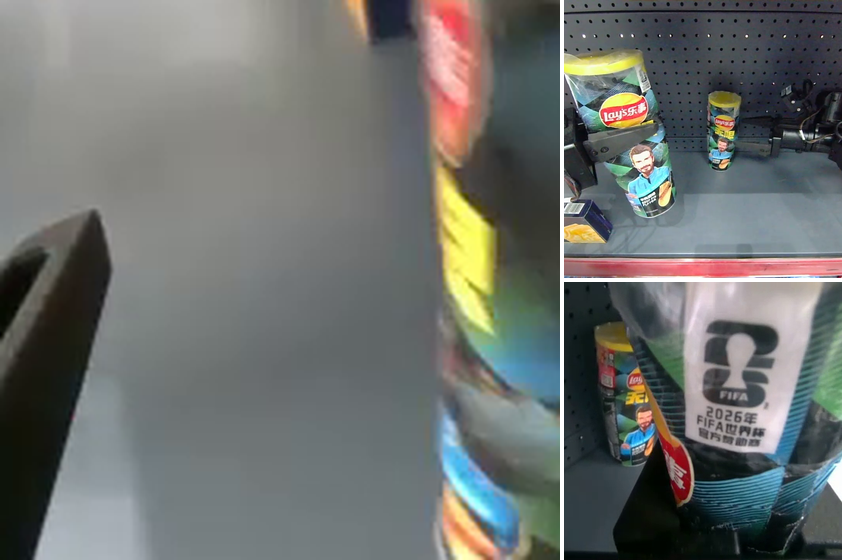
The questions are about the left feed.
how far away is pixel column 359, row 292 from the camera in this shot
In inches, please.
About 12.9 in
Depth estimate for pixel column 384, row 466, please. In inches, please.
About 11.2 in
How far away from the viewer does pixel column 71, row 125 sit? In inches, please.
About 16.0 in
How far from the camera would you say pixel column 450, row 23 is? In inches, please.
About 4.8 in
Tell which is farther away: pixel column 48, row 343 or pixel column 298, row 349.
Pixel column 298, row 349
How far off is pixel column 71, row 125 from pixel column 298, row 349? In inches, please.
About 5.7 in
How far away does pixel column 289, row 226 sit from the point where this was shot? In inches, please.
About 13.9 in
